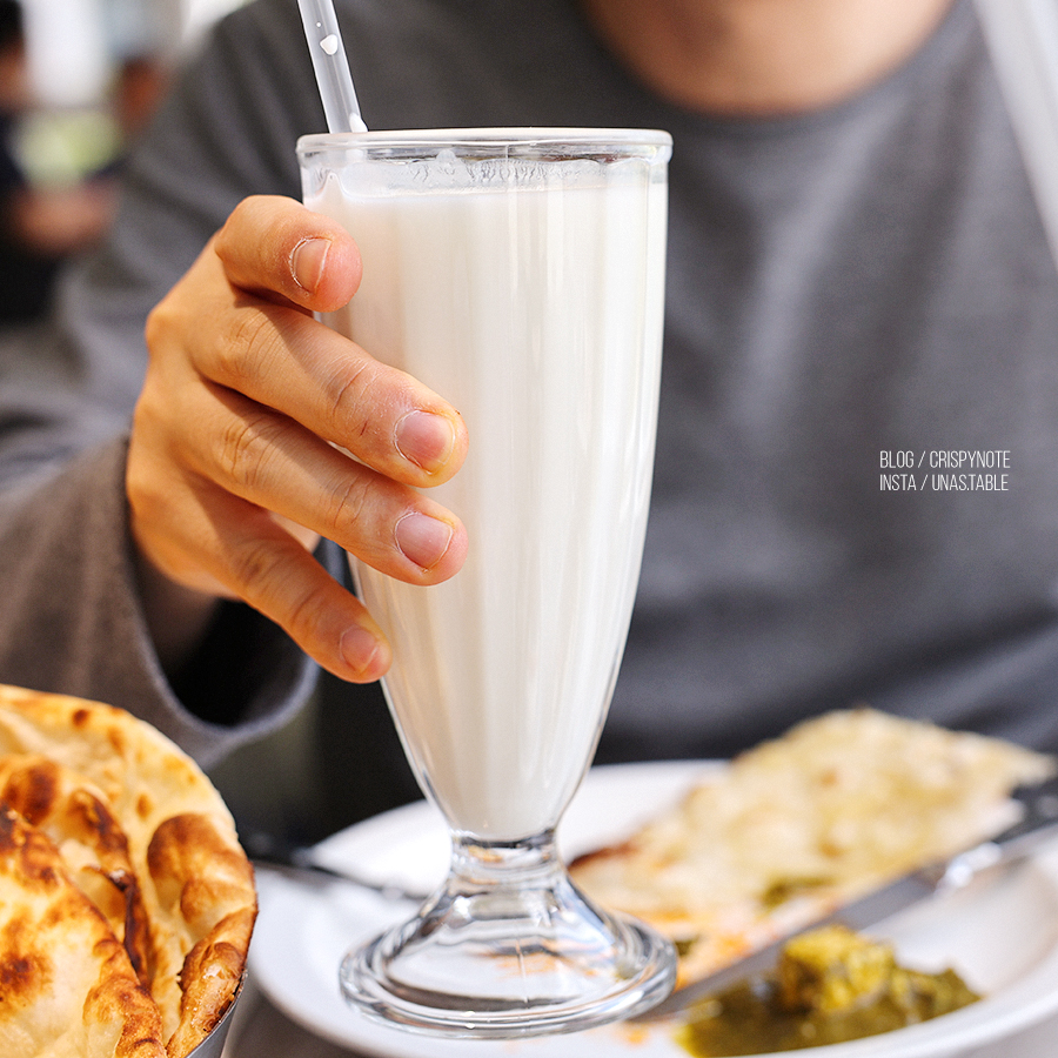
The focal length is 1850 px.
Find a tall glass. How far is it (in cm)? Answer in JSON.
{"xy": [538, 524], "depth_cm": 37.9}
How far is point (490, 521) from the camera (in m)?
0.376
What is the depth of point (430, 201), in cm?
35.7
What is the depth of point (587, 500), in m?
0.384
